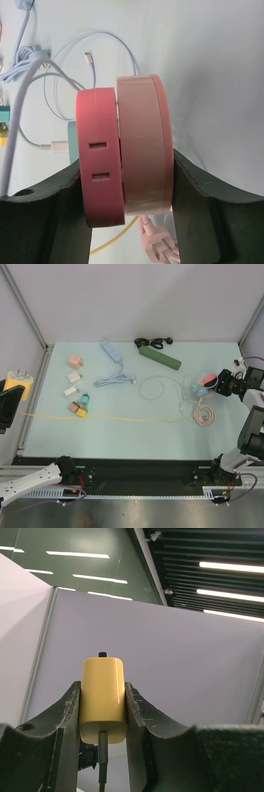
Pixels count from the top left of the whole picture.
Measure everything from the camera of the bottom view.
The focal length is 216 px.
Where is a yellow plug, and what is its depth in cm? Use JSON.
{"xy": [102, 698], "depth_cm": 11.3}
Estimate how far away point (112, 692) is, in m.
0.12
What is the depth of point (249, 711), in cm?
80.9
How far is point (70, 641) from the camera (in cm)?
112.4
